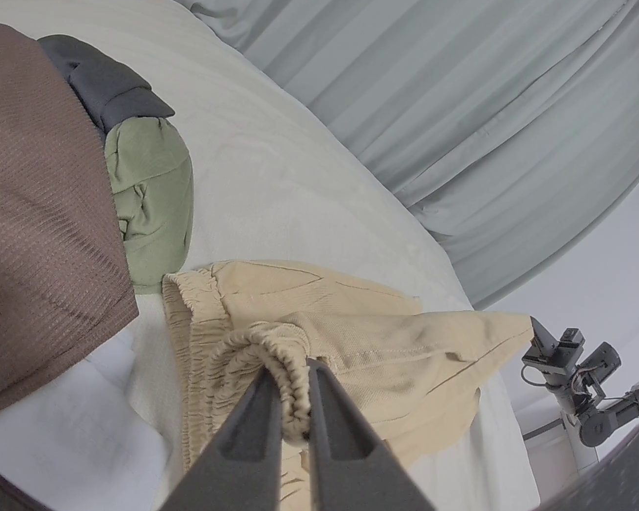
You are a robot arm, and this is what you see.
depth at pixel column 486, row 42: 76 cm
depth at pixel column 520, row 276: 176 cm
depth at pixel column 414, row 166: 121 cm
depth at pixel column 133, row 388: 10 cm
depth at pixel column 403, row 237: 81 cm
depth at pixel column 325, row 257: 33 cm
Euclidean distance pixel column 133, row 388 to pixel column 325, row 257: 26 cm
